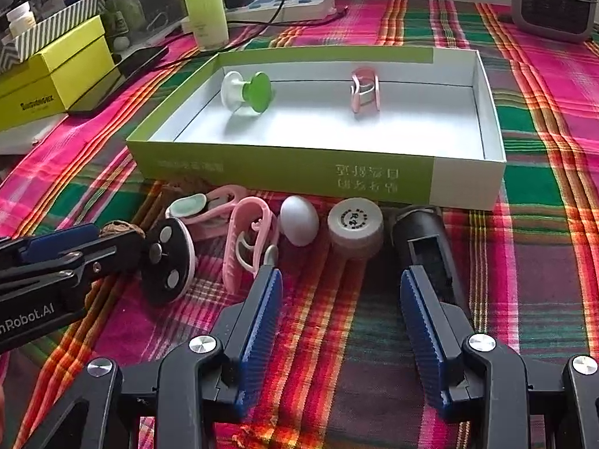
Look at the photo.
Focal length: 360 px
- If this photo were mirrored by mistake, on which side of the white egg located at x=299, y=219 would the black cylinder located at x=422, y=244 appear, left or right?
= left
- Which direction, right or left, is a sideways-moving arm going if it passes over the white egg located at x=299, y=219 before the black cylinder located at x=422, y=244?
= right
